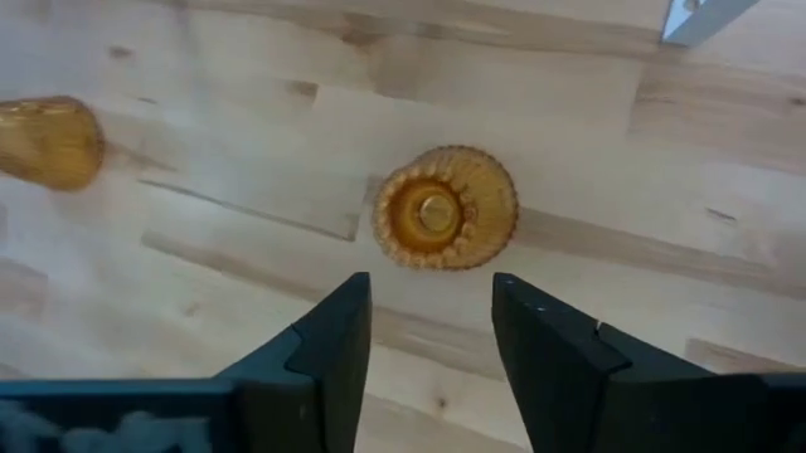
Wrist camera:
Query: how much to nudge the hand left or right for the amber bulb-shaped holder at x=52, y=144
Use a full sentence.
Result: Measured left/right from the fingertips, the amber bulb-shaped holder at x=52, y=144 sits 24.6 centimeters left.
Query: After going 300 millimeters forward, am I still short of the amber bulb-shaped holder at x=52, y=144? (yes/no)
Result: No
